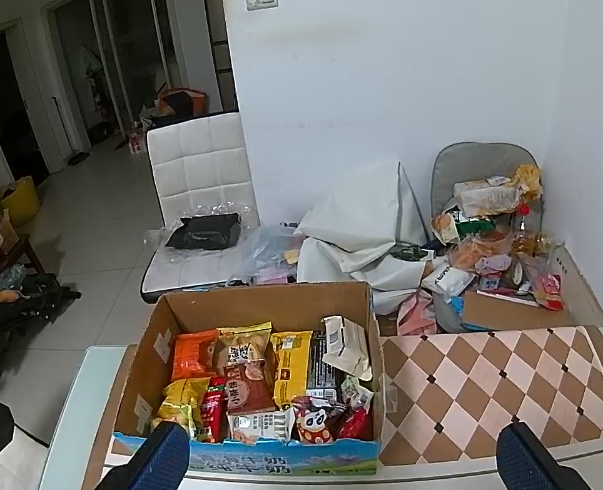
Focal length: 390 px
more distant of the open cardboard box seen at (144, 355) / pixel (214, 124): pixel (214, 124)
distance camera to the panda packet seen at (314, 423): 0.427 meters
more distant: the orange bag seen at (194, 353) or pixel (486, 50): pixel (486, 50)
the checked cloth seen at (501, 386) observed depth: 0.488 meters
